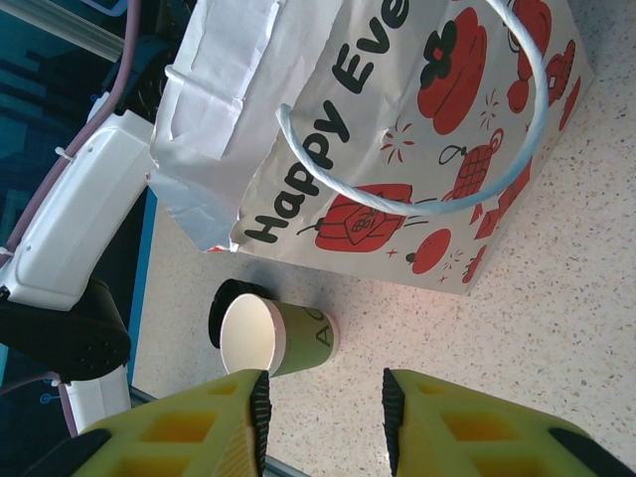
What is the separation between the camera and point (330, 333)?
427mm

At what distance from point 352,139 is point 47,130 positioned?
32.47 inches

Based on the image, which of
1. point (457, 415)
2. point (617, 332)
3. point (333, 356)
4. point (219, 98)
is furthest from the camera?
point (333, 356)

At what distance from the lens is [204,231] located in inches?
7.47

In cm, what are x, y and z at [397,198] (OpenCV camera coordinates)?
(4.2, -2.4, 20.7)

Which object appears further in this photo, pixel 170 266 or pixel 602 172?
pixel 170 266

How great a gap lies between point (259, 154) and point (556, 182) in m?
0.24

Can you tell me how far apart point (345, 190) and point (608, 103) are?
0.30 meters

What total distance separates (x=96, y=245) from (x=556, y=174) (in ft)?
1.29

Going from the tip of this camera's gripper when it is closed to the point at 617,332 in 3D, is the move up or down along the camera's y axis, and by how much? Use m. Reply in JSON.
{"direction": "down", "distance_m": 0.030}

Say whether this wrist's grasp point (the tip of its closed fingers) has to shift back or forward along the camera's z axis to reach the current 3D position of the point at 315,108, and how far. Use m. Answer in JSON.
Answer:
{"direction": "forward", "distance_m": 0.060}

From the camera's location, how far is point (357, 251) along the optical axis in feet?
0.72

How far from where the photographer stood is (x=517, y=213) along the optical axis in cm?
33.5

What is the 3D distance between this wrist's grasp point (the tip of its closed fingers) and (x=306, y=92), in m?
0.11

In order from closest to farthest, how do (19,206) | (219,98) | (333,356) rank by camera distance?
(219,98)
(333,356)
(19,206)

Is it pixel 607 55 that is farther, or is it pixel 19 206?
pixel 19 206

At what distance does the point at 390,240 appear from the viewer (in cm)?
22.8

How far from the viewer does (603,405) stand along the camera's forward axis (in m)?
0.27

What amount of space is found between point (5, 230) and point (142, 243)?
0.790ft

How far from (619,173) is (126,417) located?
0.35 metres

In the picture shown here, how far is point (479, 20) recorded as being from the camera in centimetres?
19.1

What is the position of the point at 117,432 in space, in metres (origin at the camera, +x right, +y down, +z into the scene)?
(-0.033, 0.031, 0.063)

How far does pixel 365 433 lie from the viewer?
0.40m

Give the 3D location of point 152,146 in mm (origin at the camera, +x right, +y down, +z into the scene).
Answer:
(-102, -59, 236)

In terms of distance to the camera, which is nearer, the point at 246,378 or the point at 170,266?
the point at 246,378

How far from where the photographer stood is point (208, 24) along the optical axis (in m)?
0.24

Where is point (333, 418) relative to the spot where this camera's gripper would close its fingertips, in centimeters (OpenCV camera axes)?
(1.4, 16.1, 33.6)
